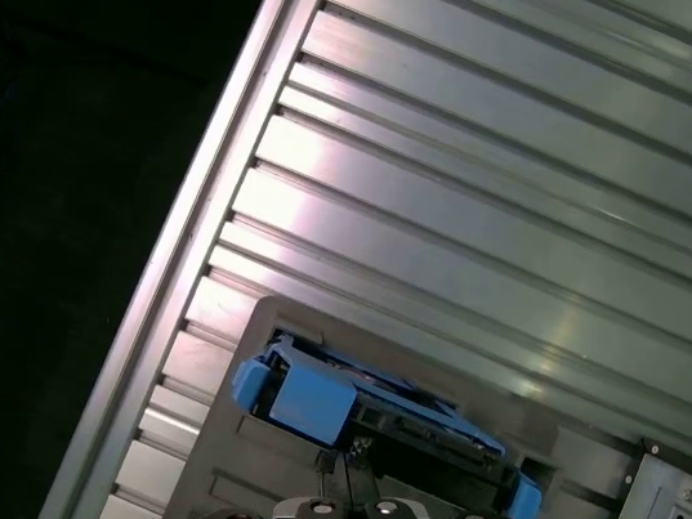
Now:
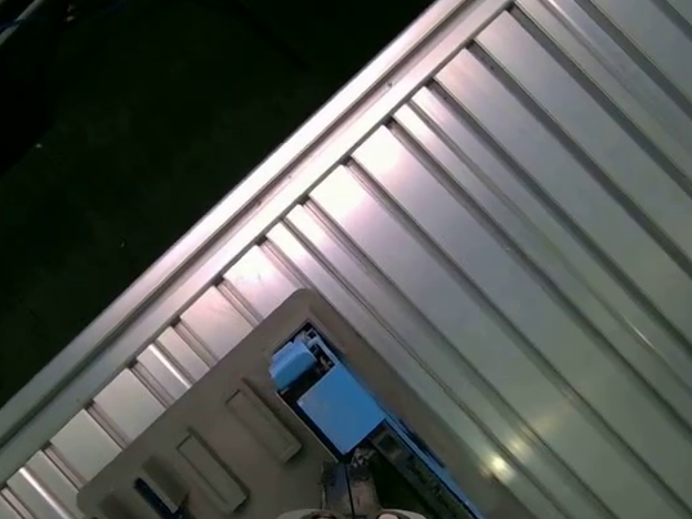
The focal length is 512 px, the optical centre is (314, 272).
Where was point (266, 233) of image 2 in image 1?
[208, 261]
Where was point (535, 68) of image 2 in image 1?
[393, 1]
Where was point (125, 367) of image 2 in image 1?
[132, 440]
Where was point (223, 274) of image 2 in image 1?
[185, 316]
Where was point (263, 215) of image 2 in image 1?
[199, 245]
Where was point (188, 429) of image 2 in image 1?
[213, 471]
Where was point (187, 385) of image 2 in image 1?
[196, 431]
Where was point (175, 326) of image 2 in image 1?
[162, 382]
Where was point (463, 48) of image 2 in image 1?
[317, 11]
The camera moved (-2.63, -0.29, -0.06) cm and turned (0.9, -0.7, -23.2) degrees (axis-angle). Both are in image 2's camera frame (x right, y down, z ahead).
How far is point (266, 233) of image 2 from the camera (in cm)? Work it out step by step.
In image 1: (208, 261)
Lens distortion: small
Without the rotation = (208, 261) rotated by (-0.9, 0.7, 23.2) degrees = (226, 229)
Shift in x = 226 − 266 = -40 px
Pixels from centre = 226 − 314 = -88 px
Depth = (focal length × move right − pixels from centre × move ahead) ÷ shift = (512 × (-2.63) − (-88) × (-0.06)) ÷ (-40) = (-1346.56 − 5.28) ÷ (-40) = -1351.84 ÷ (-40) = 33.8 cm
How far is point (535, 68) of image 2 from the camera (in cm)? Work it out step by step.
In image 1: (393, 1)
Lens distortion: small
Without the rotation = (393, 1) rotated by (-0.9, 0.7, 23.2) degrees = (497, 64)
Shift in x = 497 − 535 = -38 px
Pixels from centre = 497 − 314 = 183 px
Depth = (focal length × move right − pixels from centre × move ahead) ÷ shift = (512 × (-2.63) − 183 × (-0.06)) ÷ (-38) = (-1346.56 − (-10.98)) ÷ (-38) = -1335.58 ÷ (-38) = 35.1 cm
